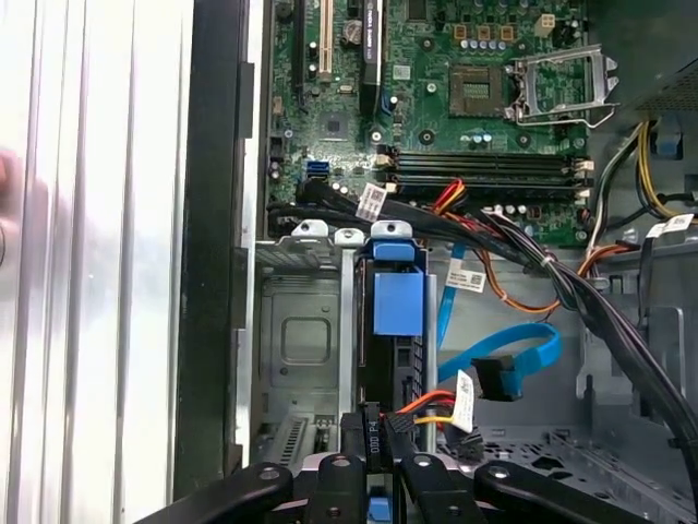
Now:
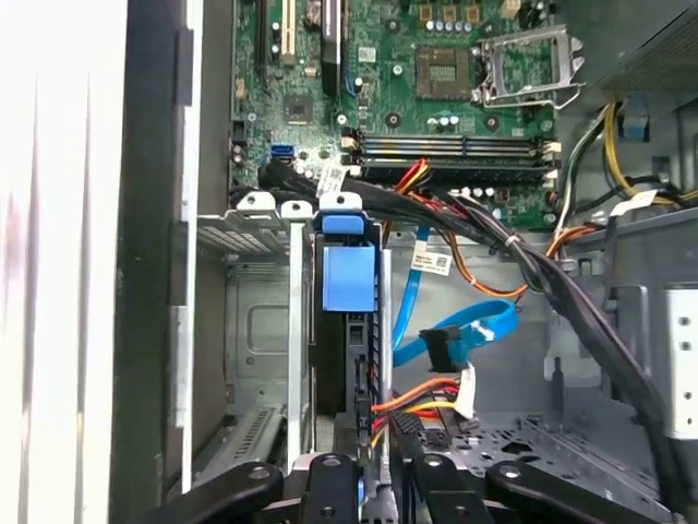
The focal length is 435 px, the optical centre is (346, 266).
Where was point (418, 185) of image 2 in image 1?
[454, 204]
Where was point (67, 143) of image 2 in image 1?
[109, 157]
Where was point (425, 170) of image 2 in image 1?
[462, 191]
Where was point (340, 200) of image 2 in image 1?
[391, 228]
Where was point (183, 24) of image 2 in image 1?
[244, 58]
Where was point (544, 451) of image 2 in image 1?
[576, 467]
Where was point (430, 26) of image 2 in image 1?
[464, 45]
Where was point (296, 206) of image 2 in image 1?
[348, 234]
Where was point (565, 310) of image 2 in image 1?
[600, 330]
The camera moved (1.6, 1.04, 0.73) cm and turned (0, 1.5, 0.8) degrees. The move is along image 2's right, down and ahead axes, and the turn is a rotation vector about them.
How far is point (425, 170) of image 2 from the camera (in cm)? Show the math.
Match in image 1: (462, 191)
Lens distortion: small
Without the rotation = (462, 191) rotated by (0, -1.5, -0.8) degrees = (449, 190)
Shift in x = 449 - 425 = 24 px
Pixels from centre = 449 - 346 = 103 px
Depth = (focal length · move right - pixels from centre · move ahead) / shift = (435 · 1.6 - 103 · 0.73) / 24 = (696 - 75.19) / 24 = 620.81 / 24 = 25.9 cm
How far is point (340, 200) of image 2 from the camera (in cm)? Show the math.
Match in image 1: (391, 228)
Lens distortion: small
Without the rotation = (391, 228) rotated by (0, -1.5, -0.8) degrees = (379, 228)
Shift in x = 379 - 340 = 39 px
Pixels from centre = 379 - 346 = 33 px
Depth = (focal length · move right - pixels from centre · move ahead) / shift = (435 · 1.6 - 33 · 0.73) / 39 = (696 - 24.09) / 39 = 671.91 / 39 = 17.2 cm
